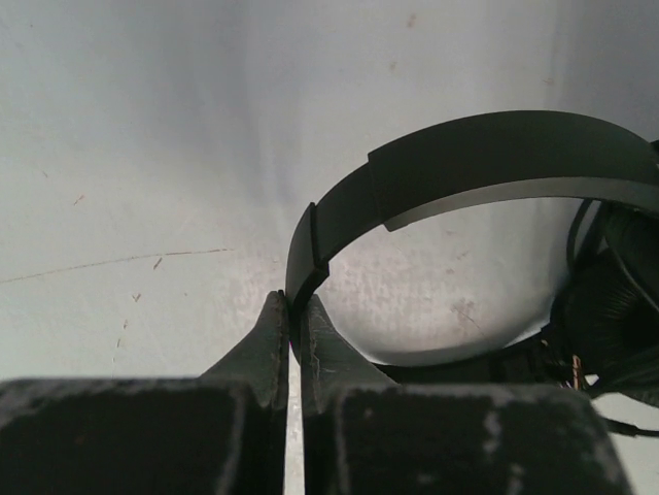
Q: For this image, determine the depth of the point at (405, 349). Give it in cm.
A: About 21.6 cm.
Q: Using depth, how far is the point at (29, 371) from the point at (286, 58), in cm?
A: About 17.5 cm.
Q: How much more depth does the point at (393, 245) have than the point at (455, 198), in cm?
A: About 9.0 cm.
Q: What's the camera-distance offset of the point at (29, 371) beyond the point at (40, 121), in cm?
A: About 4.8 cm.
